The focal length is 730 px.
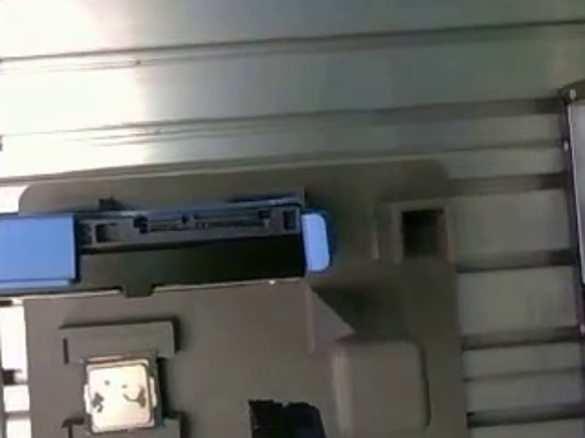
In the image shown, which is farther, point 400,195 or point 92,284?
point 400,195

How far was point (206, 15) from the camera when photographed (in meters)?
0.37

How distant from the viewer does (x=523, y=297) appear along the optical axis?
390mm

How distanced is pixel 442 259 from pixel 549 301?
7.7 cm

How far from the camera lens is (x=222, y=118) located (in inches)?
14.64

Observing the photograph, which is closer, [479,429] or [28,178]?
[28,178]

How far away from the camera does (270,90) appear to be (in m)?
0.37

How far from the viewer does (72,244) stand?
211 millimetres

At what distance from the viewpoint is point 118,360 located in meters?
0.35

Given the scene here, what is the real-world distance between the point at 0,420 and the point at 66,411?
3.8cm

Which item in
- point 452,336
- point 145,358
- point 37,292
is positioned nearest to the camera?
point 37,292

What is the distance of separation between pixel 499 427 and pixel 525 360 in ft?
0.12

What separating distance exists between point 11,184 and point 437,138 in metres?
0.22

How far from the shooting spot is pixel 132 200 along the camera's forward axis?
1.195ft

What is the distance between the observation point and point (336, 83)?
377 millimetres

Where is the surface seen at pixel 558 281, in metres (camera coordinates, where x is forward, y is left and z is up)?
(0.390, -0.137, -0.032)

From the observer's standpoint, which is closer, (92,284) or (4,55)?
(92,284)

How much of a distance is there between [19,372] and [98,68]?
0.531 feet

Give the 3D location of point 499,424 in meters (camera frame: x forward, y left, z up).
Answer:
(0.392, -0.106, -0.105)

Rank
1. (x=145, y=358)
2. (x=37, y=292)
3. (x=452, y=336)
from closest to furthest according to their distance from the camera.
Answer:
(x=37, y=292) < (x=145, y=358) < (x=452, y=336)

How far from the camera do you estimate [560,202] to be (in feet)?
1.28

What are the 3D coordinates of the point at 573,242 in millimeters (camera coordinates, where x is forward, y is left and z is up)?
(390, -145, -12)

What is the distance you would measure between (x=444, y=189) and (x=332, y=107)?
0.234ft
